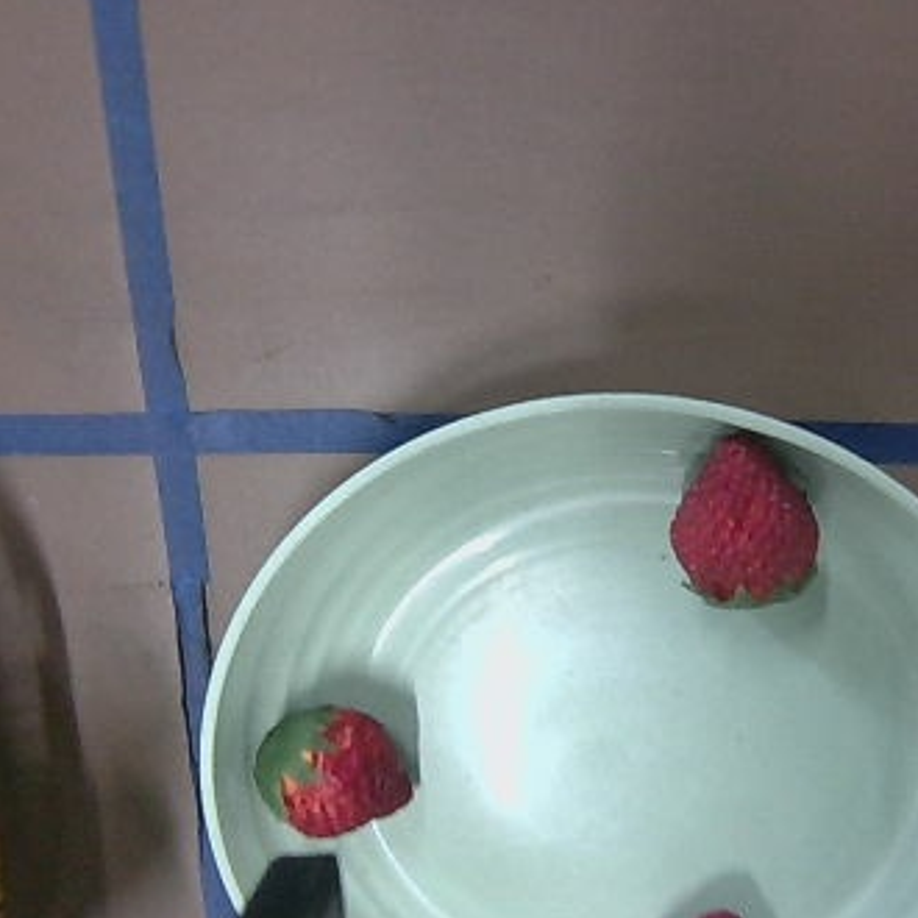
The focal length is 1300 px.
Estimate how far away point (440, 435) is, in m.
0.268
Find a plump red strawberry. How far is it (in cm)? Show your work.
Position in the image: (744, 532)
Edges: (695, 473), (790, 593)
Size in the image = √((790 − 695)² + (593 − 473)²) = 153 px
Actual size ≈ 3.3 cm
Distance from the camera = focal length × actual size ÷ size in the image = 1300 × 3.3 ÷ 153 = 28.0 cm
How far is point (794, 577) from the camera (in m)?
0.278
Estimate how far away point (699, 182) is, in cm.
27.3
